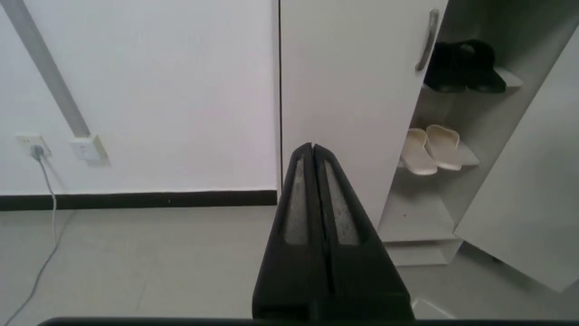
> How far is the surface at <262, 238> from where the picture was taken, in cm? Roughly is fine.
94 cm
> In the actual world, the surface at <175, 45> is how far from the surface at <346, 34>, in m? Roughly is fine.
0.45 m
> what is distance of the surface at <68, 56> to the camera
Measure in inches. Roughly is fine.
27 in
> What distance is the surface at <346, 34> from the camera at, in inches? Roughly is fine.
17 in
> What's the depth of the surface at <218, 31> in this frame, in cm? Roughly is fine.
68 cm
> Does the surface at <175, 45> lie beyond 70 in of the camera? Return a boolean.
false
